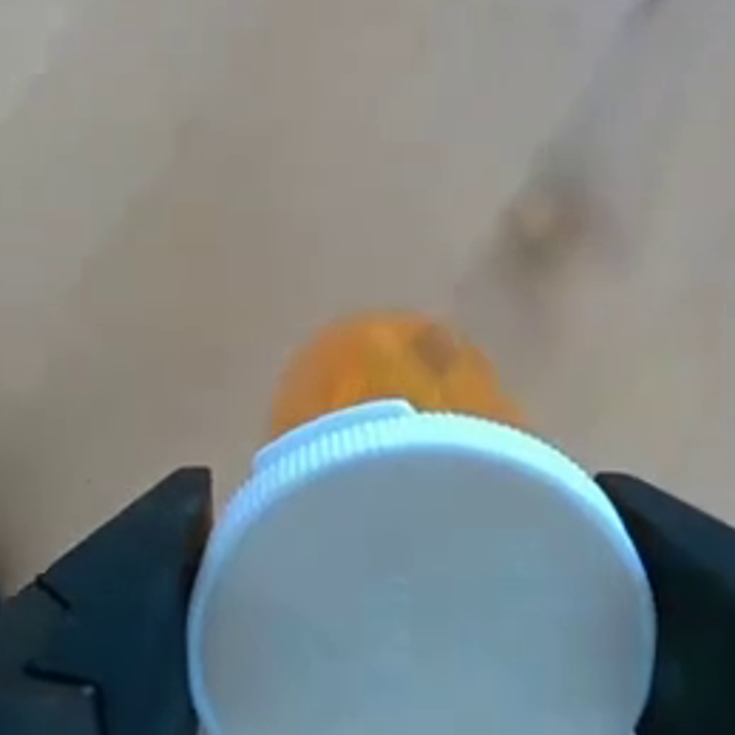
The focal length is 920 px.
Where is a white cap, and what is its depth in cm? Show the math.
Location: (421, 622)
Endpoints: (199, 580), (649, 685)
Apparent size = sqrt((649 - 199)^2 + (685 - 580)^2) = 462 px
Actual size ≈ 4.5 cm
Depth = focal length * actual size / apparent size = 920 * 4.5 / 462 = 9.0 cm
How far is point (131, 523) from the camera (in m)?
0.090
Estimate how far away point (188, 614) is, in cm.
8.9
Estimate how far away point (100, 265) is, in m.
0.282
